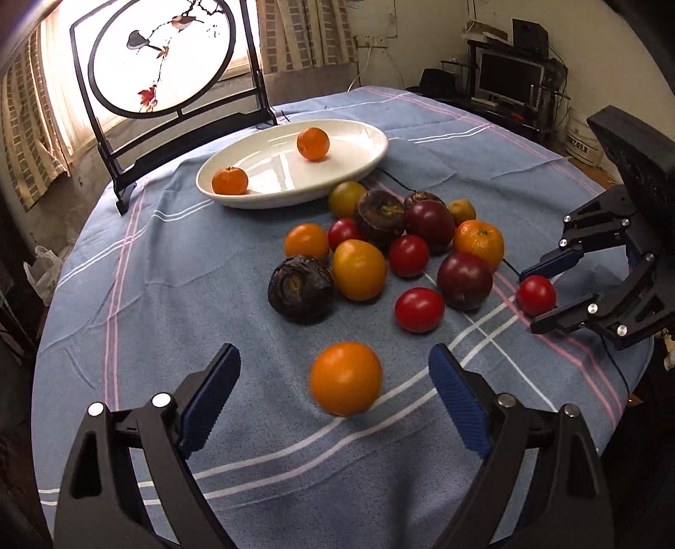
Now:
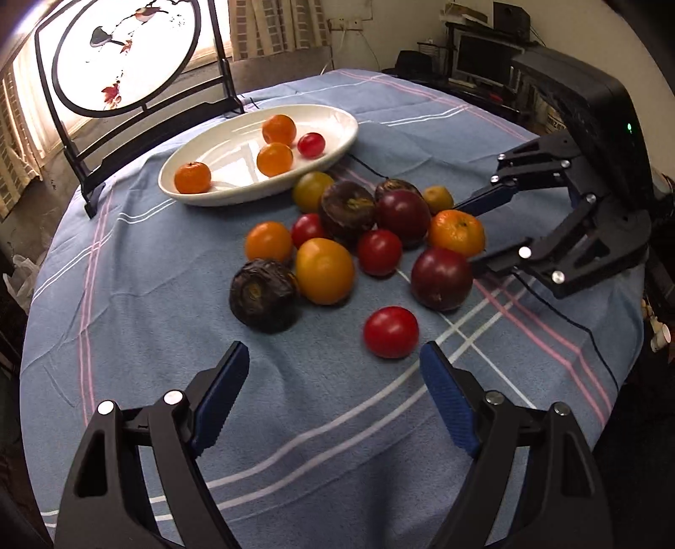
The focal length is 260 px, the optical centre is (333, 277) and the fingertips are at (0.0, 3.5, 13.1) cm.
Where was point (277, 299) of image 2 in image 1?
[316, 291]
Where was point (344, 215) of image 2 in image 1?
[378, 220]
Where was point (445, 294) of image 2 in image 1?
[468, 295]
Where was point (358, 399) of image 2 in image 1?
[386, 387]
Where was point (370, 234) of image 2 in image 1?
[400, 239]
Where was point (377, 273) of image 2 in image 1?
[406, 275]
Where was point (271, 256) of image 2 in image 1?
[309, 254]
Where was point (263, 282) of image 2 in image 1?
[302, 275]
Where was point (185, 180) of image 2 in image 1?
[223, 183]
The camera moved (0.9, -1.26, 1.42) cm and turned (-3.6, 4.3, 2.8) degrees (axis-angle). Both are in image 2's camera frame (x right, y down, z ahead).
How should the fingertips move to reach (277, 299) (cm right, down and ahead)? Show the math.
Same point in image 1: (316, 291)
Lens distortion: small
Without the rotation = (316, 291) rotated by (3.6, -4.3, -2.8) degrees = (297, 276)
Disparity in y = 276 - 299 = -23 px
Pixels from centre = 276 - 277 = -1 px
Depth = (focal length · move down - pixels from centre · move ahead) / disparity = (260 · (-1.26) - (-1) · 1.42) / (-23) = (-327.6 - (-1.42)) / (-23) = -326.18 / (-23) = 14.2 cm
Right of the camera = (x - centre x) · depth / focal length = (277 - 333) · 14.2 / 260 = -3.1 cm
Down from the camera = (y - centre y) · depth / focal length = (299 - 277) · 14.2 / 260 = 1.2 cm
Offset = (right, down, depth) - fingertips = (-3.1, 1.2, 14.2) - (0.0, 3.5, 13.1) = (-3.1, -2.3, 1.1) cm
Between the fingers? no
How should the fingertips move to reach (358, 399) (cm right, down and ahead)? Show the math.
Same point in image 1: (386, 387)
Lens distortion: small
Without the rotation = (386, 387) rotated by (3.6, -4.3, -2.8) degrees = (370, 365)
Disparity in y = 365 - 399 = -34 px
Pixels from centre = 365 - 277 = 88 px
Depth = (focal length · move down - pixels from centre · move ahead) / disparity = (260 · (-1.26) - 88 · 1.42) / (-34) = (-327.6 - 124.96) / (-34) = -452.56 / (-34) = 13.3 cm
Right of the camera ≈ 1.4 cm
Down from the camera ≈ 6.8 cm
Offset = (right, down, depth) - fingertips = (1.4, 6.8, 13.3) - (0.0, 3.5, 13.1) = (1.4, 3.3, 0.2) cm
Between the fingers? no
